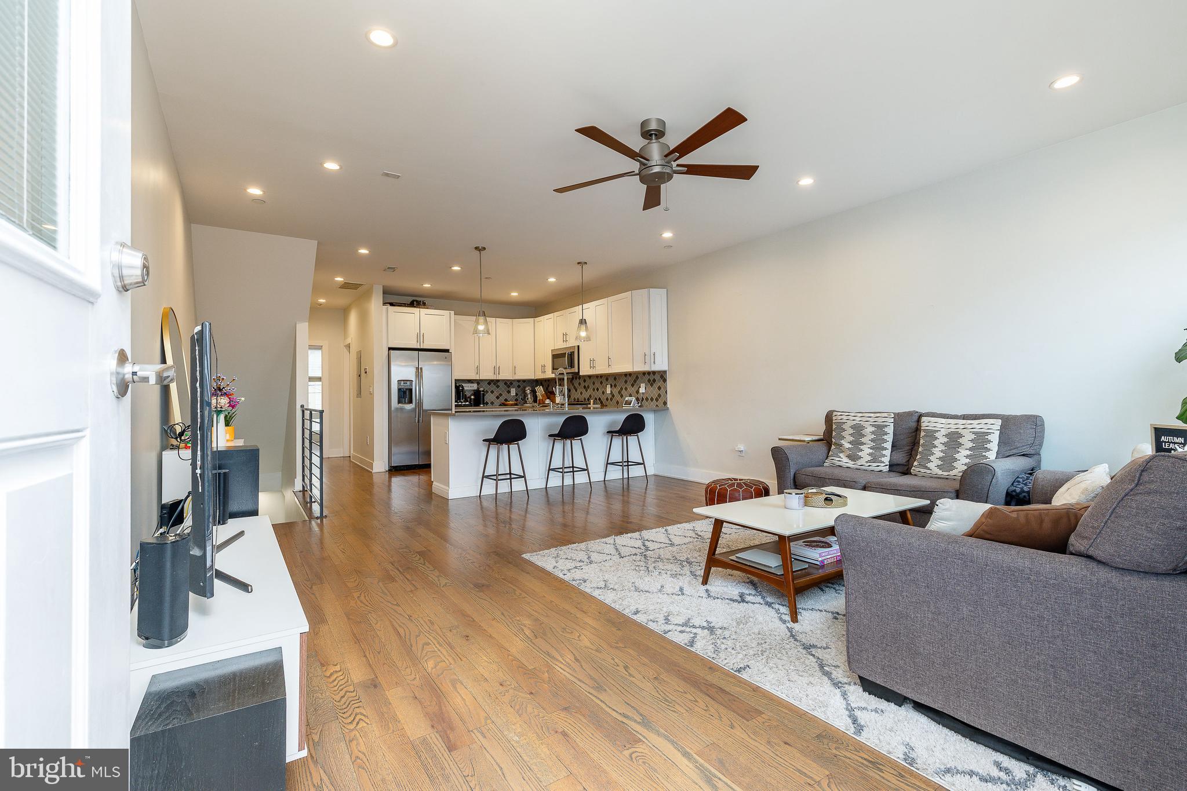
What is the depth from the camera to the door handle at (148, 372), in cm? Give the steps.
Opposite edges: (113, 374), (175, 375)
Real size parallel to the image plane ≈ 8.0 cm
Size in pixels = sqrt((175 - 113)^2 + (375 - 374)^2) = 62 px
Focal length ≈ 530 px
Depth = focal length * real size / size in pixels = 530 * 8.0 / 62 = 68.4 cm
